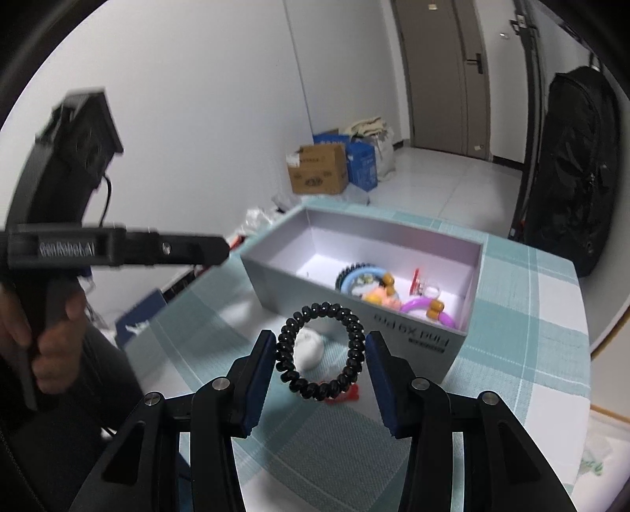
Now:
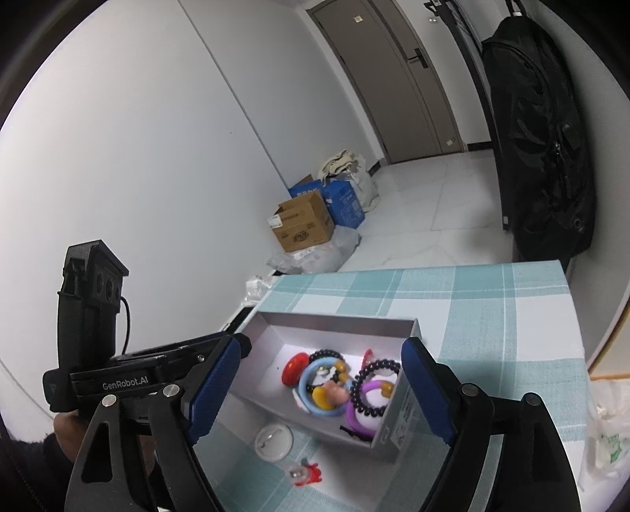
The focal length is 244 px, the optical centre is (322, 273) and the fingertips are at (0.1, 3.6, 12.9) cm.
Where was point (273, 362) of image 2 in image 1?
[302, 268]
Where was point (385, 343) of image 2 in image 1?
[437, 265]
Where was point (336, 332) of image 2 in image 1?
[388, 244]
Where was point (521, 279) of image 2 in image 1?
[543, 262]
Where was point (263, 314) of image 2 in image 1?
[310, 212]
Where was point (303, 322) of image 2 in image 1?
[354, 227]
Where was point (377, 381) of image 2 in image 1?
[426, 298]
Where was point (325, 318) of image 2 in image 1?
[381, 225]
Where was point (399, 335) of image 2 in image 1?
[458, 258]
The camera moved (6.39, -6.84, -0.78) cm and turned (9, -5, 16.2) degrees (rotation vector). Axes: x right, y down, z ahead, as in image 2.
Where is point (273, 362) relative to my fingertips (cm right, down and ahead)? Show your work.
Match in image 1: (302, 268)
Lens distortion: small
Without the rotation = (302, 268) rotated by (-9, 5, -16.2) degrees = (328, 309)
Disparity in x = 328 - 273 = 55 px
Pixels from centre = 328 - 322 = 6 px
Depth = (focal length * move right - pixels from centre * move ahead) / disparity = (244 * 6.39 - 6 * (-0.78)) / 55 = (1559.16 - (-4.68)) / 55 = 1563.84 / 55 = 28.4 cm
Right of the camera: about -6.0 cm
Down from the camera: about 11.0 cm
From the fingertips = (right, down, depth) - fingertips = (-6.0, 11.0, 28.4) - (0.1, 3.6, 12.9) = (-6.1, 7.4, 15.5) cm
Between the fingers? no
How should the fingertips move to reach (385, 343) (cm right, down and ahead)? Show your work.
Match in image 1: (437, 265)
Lens distortion: too large to triangulate
Depth: about 19.7 cm
Right of the camera: about 5.4 cm
Down from the camera: about 5.9 cm
From the fingertips = (right, down, depth) - fingertips = (5.4, 5.9, 19.7) - (0.1, 3.6, 12.9) = (5.3, 2.3, 6.8) cm
Between the fingers? no
